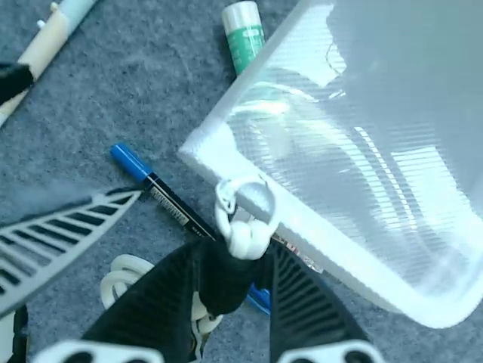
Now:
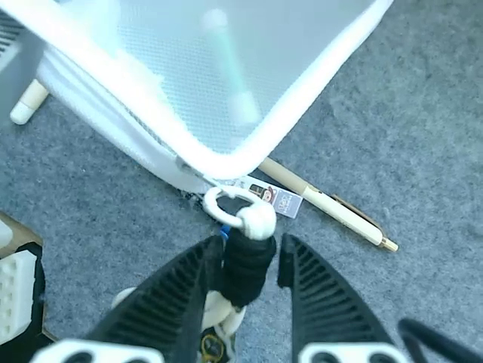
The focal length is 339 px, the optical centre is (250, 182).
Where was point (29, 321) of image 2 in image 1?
[12, 354]
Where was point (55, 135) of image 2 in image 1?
[35, 146]
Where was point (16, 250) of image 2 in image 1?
out of view
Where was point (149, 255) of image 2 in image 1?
hidden
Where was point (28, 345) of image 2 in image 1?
out of view
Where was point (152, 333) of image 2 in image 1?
on the gripper
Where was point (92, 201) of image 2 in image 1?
hidden
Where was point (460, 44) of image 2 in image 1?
out of view
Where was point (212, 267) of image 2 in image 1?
on the gripper
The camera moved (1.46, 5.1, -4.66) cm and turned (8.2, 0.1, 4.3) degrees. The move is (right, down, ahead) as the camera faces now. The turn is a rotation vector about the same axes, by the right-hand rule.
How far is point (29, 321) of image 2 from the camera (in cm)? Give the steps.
Same point in image 1: (12, 354)
Lens distortion: small
With the camera's turn undone = (12, 354) rotated by (-8.2, -0.1, -4.3) degrees = (5, 440)
Shift in y = 440 - 321 = 119 px
Pixels from centre = 440 - 182 = 258 px
Depth = (focal length * move down - pixels from centre * move ahead) / shift = (339 * 5.1 - 258 * (-4.66)) / 119 = (1728.9 - (-1202.28)) / 119 = 2931.18 / 119 = 24.6 cm
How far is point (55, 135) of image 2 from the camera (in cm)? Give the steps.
Same point in image 1: (35, 146)
Lens distortion: small
With the camera's turn undone = (35, 146) rotated by (-8.2, -0.1, -4.3) degrees = (34, 211)
Shift in y = 211 - 135 = 76 px
Pixels from centre = 211 - 182 = 29 px
Depth = (focal length * move down - pixels from centre * move ahead) / shift = (339 * 5.1 - 29 * (-4.66)) / 76 = (1728.9 - (-135.14)) / 76 = 1864.04 / 76 = 24.5 cm
